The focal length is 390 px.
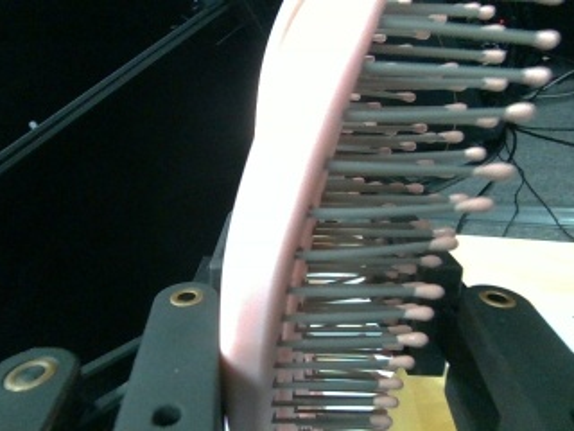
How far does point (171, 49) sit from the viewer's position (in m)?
1.121

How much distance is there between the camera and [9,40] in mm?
901

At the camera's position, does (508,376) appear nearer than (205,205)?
Yes

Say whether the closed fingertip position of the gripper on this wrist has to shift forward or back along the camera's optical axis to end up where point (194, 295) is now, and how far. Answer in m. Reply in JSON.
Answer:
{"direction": "back", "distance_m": 0.036}

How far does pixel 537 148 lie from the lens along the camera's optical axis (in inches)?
55.47

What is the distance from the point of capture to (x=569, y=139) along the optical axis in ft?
4.442

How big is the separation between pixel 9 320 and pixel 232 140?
0.790 m

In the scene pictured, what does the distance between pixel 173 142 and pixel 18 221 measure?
1.480 ft

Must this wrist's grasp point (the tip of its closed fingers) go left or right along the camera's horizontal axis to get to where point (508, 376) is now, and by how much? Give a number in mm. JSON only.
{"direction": "right", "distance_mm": 25}

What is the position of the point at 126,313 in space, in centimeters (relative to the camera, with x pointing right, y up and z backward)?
(-46.6, -28.4, -112.0)

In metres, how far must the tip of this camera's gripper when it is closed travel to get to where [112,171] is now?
1.066

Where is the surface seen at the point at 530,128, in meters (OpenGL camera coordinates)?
(0.934, 0.335, -1.508)

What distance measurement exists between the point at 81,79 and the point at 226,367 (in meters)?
1.147

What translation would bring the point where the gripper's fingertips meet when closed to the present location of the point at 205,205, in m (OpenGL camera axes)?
(-0.269, 0.038, -1.137)

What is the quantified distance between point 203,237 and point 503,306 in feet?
4.019

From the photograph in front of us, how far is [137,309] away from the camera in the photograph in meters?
1.139

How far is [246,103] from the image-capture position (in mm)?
1306

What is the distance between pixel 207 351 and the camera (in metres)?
0.061

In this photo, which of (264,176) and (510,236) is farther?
(510,236)

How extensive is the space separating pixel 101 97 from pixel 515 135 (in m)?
1.470

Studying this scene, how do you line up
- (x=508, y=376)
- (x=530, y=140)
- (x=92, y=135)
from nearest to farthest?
(x=508, y=376), (x=92, y=135), (x=530, y=140)

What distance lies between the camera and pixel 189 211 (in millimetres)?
1216

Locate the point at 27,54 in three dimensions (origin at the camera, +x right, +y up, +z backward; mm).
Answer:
(-629, 390, -926)

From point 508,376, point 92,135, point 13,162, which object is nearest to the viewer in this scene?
point 508,376

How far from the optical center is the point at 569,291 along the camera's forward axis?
0.335 m

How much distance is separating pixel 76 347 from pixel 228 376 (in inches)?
46.32

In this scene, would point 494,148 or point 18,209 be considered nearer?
point 18,209
